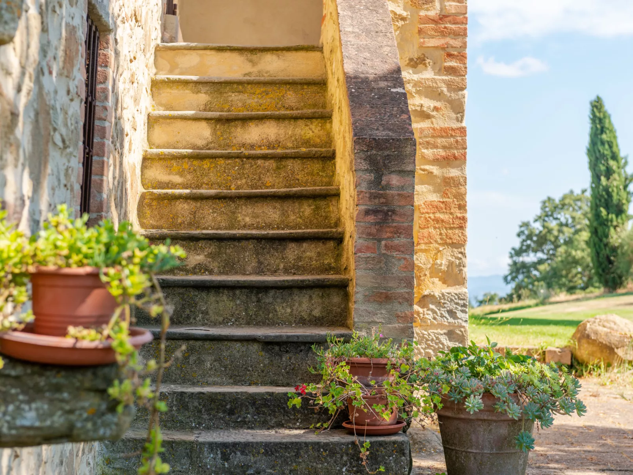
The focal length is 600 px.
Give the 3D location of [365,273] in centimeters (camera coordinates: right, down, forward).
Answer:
(24, 18, 290)

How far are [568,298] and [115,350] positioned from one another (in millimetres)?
15908

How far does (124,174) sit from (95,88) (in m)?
0.59

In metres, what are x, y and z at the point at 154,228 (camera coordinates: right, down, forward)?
(-1.00, -0.05, 3.68)

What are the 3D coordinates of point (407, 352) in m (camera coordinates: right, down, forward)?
(0.41, 0.52, 2.69)

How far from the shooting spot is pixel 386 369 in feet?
8.60

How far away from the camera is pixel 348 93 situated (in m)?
3.25

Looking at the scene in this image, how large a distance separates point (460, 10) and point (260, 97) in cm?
154

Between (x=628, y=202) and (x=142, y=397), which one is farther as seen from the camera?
(x=628, y=202)

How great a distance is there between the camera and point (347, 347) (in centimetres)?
266

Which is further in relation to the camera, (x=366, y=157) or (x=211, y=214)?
(x=211, y=214)

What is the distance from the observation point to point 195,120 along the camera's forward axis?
4.12 meters

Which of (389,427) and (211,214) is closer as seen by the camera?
(389,427)

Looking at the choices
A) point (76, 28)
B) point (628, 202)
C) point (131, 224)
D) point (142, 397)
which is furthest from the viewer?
point (628, 202)

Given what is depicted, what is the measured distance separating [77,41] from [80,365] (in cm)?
148

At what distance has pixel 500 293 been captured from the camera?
2161cm

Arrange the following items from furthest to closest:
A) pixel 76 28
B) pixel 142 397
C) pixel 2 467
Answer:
pixel 76 28, pixel 2 467, pixel 142 397

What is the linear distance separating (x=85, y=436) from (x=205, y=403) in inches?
62.4

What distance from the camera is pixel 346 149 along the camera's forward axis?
3303 mm

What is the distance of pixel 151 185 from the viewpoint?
3830mm

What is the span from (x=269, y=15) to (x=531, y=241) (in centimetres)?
2422

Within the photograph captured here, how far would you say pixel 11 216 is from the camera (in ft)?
5.33

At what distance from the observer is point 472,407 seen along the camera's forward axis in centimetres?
260
